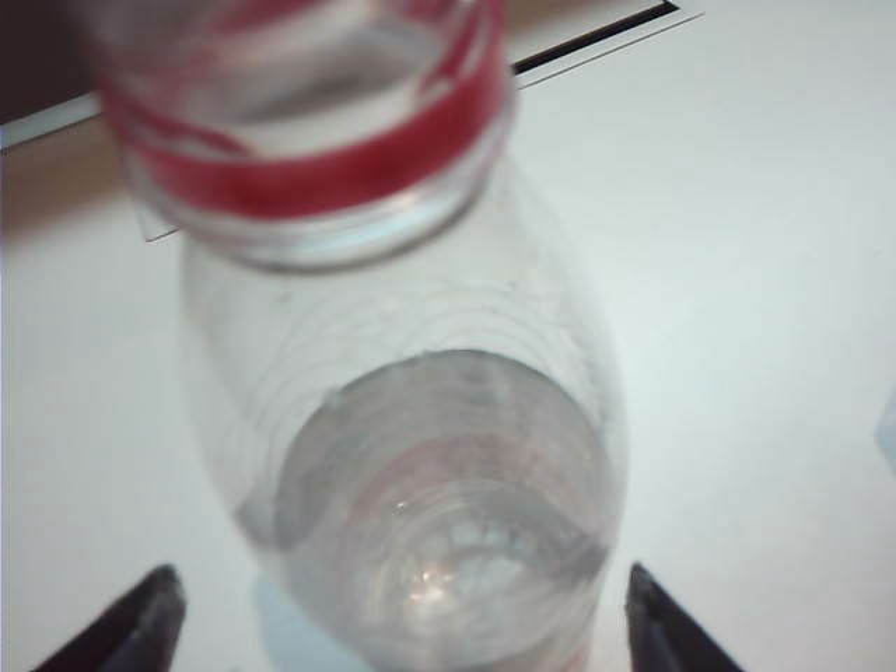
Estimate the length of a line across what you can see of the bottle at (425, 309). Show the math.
True size ~ 19.1 cm
Endpoints: (184, 378), (568, 269)
Size in the image = sqrt((568 - 184)**2 + (378 - 269)**2) = 399 px
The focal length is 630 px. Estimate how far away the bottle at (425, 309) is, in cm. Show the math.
Distance = focal length * true size / size in the image = 630 * 19.1 / 399 = 30.2 cm
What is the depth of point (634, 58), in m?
0.416
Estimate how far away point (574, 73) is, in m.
0.413
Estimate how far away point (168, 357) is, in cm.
30.8
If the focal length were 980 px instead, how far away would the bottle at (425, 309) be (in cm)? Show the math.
Distance = focal length * true size / size in the image = 980 * 19.1 / 399 = 46.9 cm
